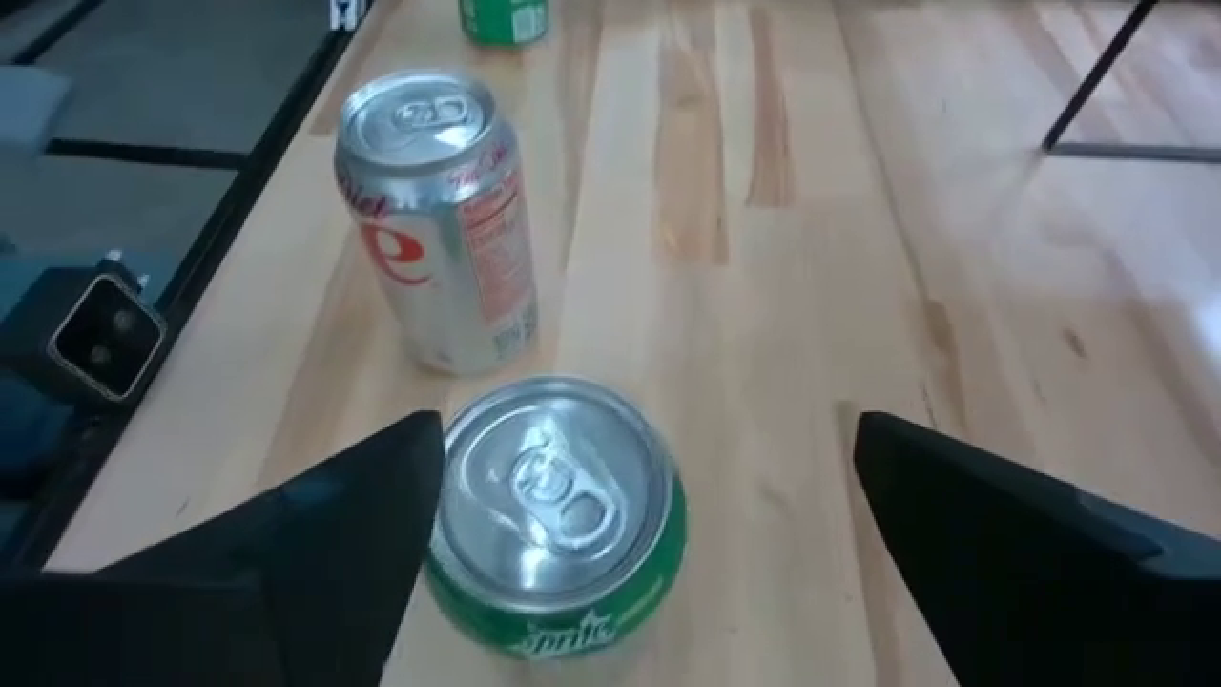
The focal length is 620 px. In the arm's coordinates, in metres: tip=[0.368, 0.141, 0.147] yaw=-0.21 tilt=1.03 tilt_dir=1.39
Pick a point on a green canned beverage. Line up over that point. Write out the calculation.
Green canned beverage: pixel (554, 514)
Spot straight below the gripper: (660, 522)
Offset right in the picture ≈ -0.024 m
Offset up in the picture ≈ 0.000 m
Picture right, in the arm's axes = (cos(yaw), sin(yaw)) = (cos(-0.21), sin(-0.21)) = (0.978, -0.208)
Picture up, in the arm's axes = (-sin(yaw), cos(yaw)) = (0.208, 0.978)
Move = offset right * picture right + offset up * picture up = -0.024 * (0.978, -0.208) + 0.000 * (0.208, 0.978) = (-0.023, 0.005) m
New position = tip + move = (0.368, 0.141) + (-0.023, 0.005) = (0.345, 0.146) m
Length of the move = sqrt((-0.023)^2 + 0.005^2) = 0.024 m
Already lined up (within 0.02 m)? 0.024 >= 0.02, so no
